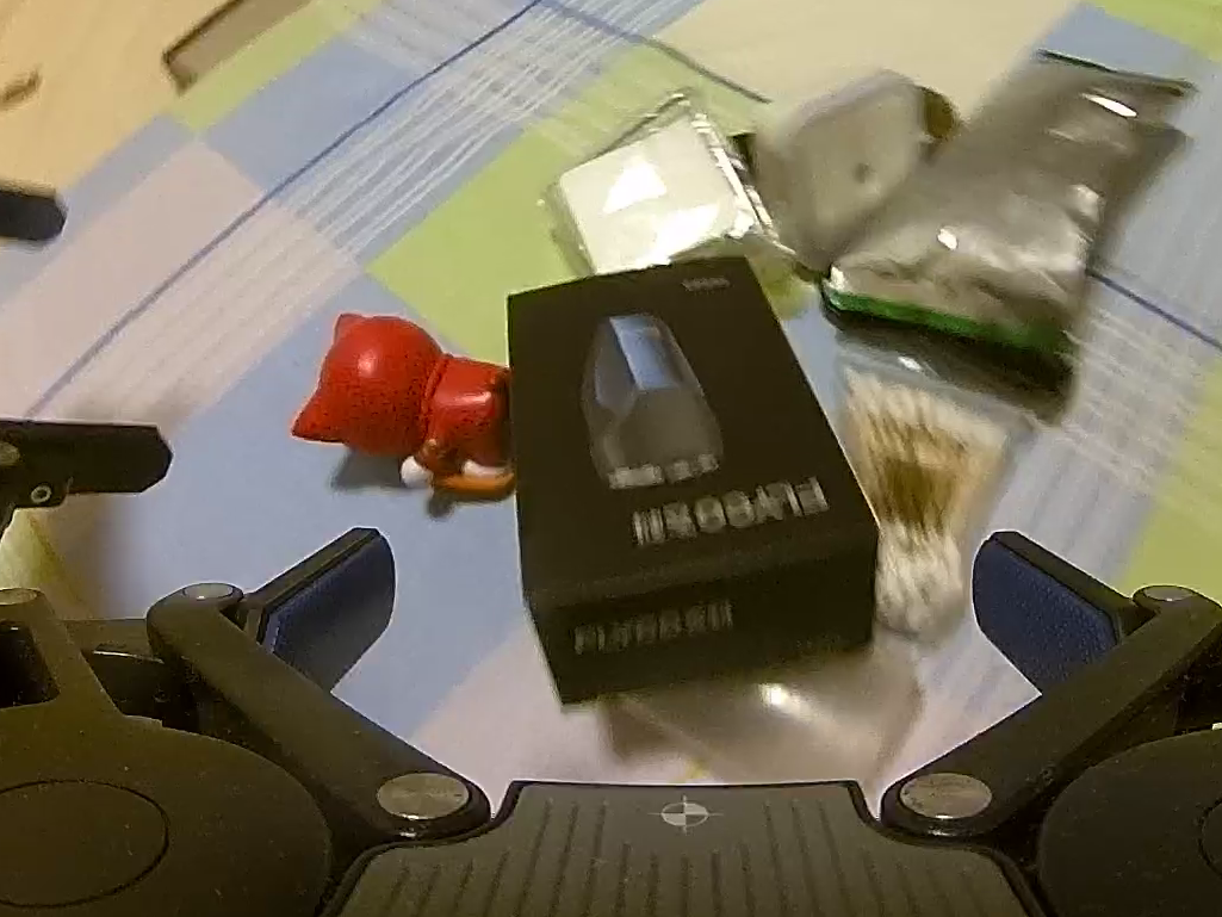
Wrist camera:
### quick one: does the black FLYCO box near x=695, y=520 move right or left to get to the red cat figurine?
Left

### Is the black FLYCO box near x=695, y=520 too wide to go between the gripper's fingers at their full opening of 1 in? Return a boolean.
True

